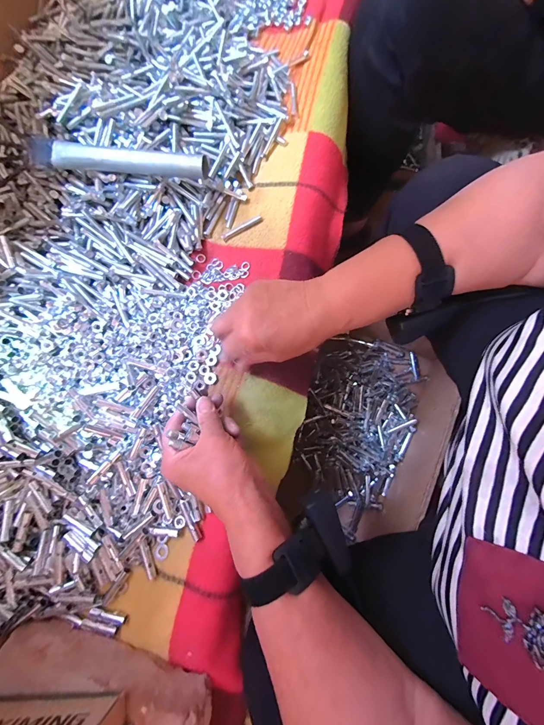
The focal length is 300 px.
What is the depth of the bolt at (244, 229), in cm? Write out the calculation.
Endpoints: (222, 239), (262, 217)
Actual size ≈ 5.9 cm
Apparent size = √((262 - 222)² + (239 - 217)²) = 46 px
Depth = focal length · actual size / apparent size = 300 · 5.9 / 46 = 38.5 cm
